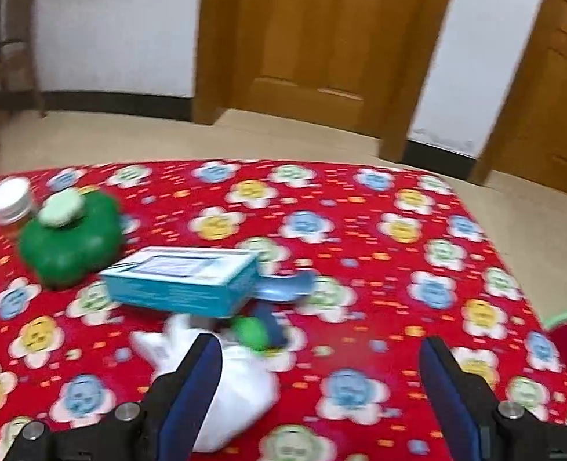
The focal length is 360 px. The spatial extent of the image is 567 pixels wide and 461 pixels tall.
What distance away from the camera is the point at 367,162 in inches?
59.53

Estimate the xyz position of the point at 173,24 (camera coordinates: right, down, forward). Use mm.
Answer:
(-500, -891, 1311)

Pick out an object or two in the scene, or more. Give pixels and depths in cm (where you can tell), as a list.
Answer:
- red flower-patterned table (386, 235): 29.9 cm
- small green ball (251, 332): 19.7 cm
- crumpled white bag (242, 395): 15.1 cm
- white lid (8, 203)
- green flower-shaped container (68, 244): 22.3 cm
- teal box (181, 282): 17.5 cm

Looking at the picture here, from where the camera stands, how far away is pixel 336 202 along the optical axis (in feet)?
1.063

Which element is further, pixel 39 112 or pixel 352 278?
pixel 39 112

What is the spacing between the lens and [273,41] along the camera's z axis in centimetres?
149.2

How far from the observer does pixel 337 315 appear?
23.0 cm

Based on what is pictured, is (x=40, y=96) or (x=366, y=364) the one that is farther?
(x=40, y=96)

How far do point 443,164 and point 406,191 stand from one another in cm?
133.3

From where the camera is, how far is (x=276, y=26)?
1.445 meters

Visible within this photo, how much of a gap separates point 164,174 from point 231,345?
0.203 meters

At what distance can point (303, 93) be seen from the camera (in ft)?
5.336

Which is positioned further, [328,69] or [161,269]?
[328,69]

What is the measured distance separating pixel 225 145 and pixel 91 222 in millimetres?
1296

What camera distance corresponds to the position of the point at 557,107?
136.3cm

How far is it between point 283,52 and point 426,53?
2.150 ft

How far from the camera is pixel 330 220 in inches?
11.99

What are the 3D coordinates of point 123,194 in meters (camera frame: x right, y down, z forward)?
(-0.146, -0.033, 0.301)
